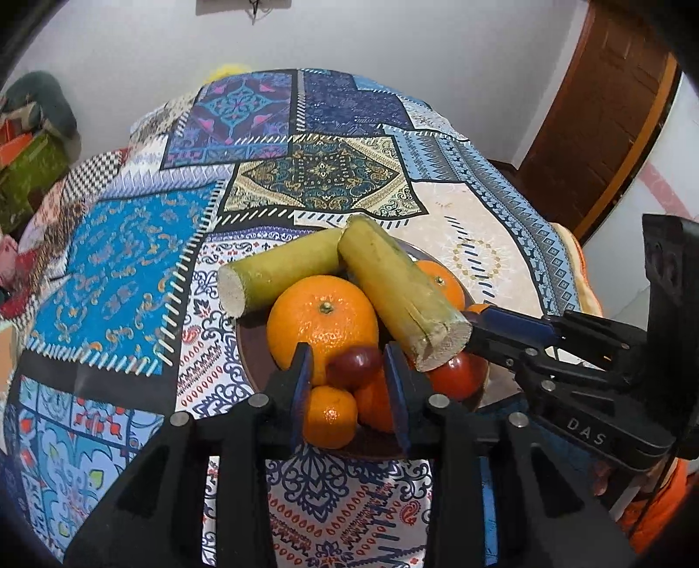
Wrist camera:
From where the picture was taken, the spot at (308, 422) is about 4.5 in away.
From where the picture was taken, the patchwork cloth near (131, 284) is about 6.8 in away.
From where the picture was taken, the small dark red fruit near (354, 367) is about 5.0 in away.
